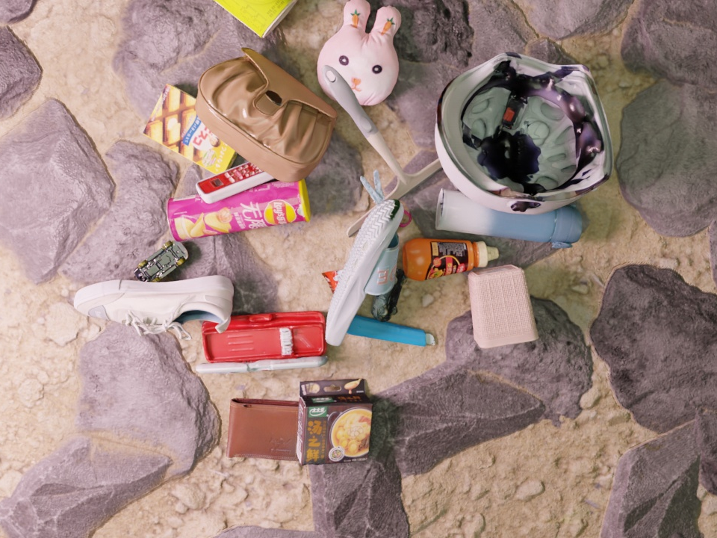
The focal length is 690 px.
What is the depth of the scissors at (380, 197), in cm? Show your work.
Edges: (362, 175), (402, 227)
Real size across the view ≈ 10.0 cm
Apparent size = √((402 - 362)² + (227 - 175)²) = 66 px
Distance from the camera = focal length · real size / apparent size = 690 · 10.0 / 66 = 104.5 cm
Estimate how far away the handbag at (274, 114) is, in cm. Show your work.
Edges: (204, 71), (322, 158)
Real size across the view ≈ 21.4 cm
Apparent size = √((322 - 204)² + (158 - 71)²) = 147 px
Distance from the camera = focal length · real size / apparent size = 690 · 21.4 / 147 = 100.4 cm
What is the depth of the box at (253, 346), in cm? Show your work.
Edges: (202, 347), (325, 339)
Real size across the view ≈ 19.2 cm
Apparent size = √((325 - 202)² + (347 - 339)²) = 123 px
Distance from the camera = focal length · real size / apparent size = 690 · 19.2 / 123 = 107.7 cm
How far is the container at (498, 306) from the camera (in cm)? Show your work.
Edges: (494, 266), (506, 345)
Real size across the view ≈ 12.3 cm
Apparent size = √((506 - 494)² + (345 - 266)²) = 80 px
Distance from the camera = focal length · real size / apparent size = 690 · 12.3 / 80 = 106.1 cm
